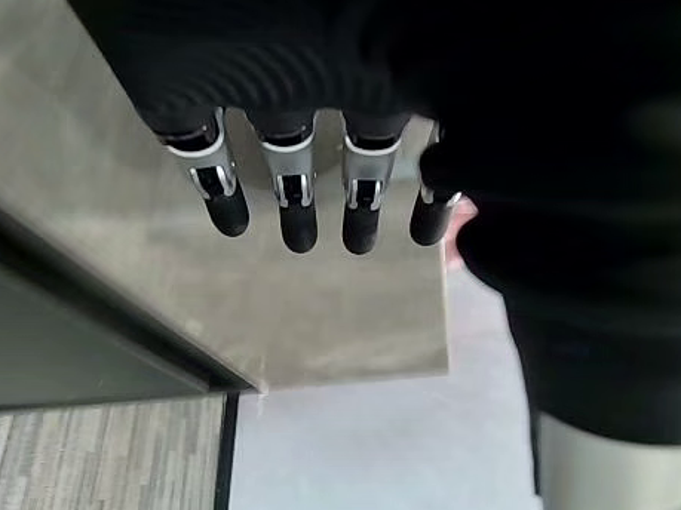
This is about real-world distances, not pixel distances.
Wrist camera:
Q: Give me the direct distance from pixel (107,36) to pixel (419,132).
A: about 10.1 centimetres
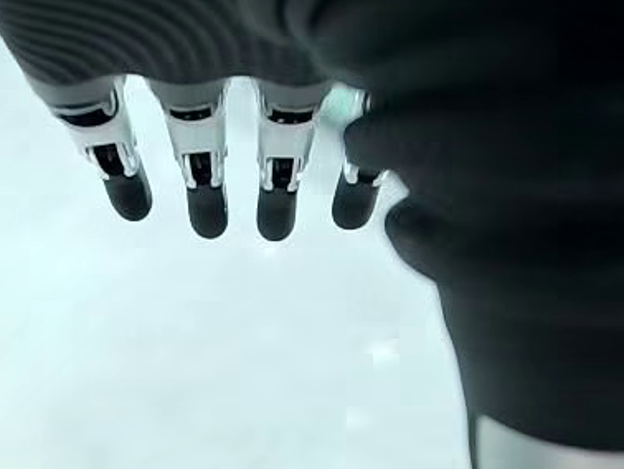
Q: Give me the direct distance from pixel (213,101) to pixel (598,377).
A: about 9.2 centimetres
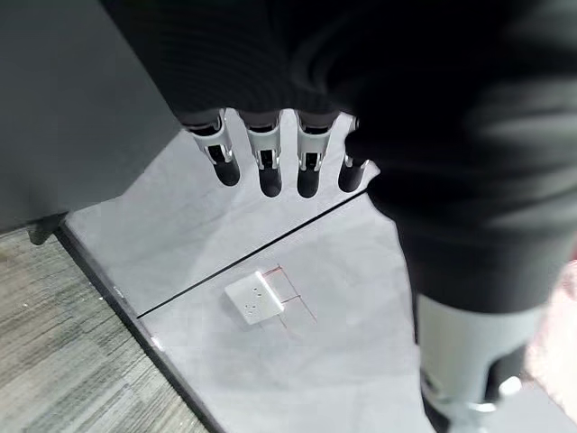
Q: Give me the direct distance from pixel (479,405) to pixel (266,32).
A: about 12.4 centimetres
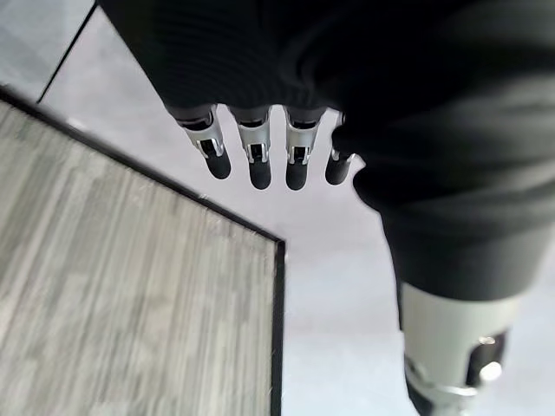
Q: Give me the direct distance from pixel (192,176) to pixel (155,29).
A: about 73.2 centimetres
